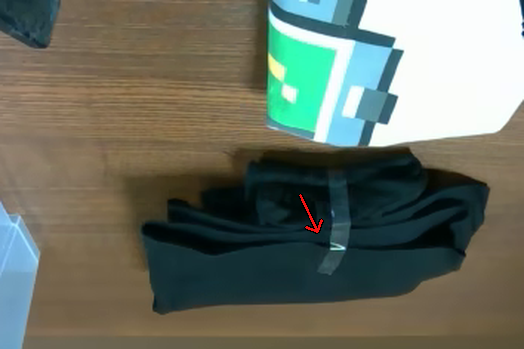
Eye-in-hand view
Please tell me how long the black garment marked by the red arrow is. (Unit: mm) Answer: 257 mm
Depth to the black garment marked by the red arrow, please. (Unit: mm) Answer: 328 mm
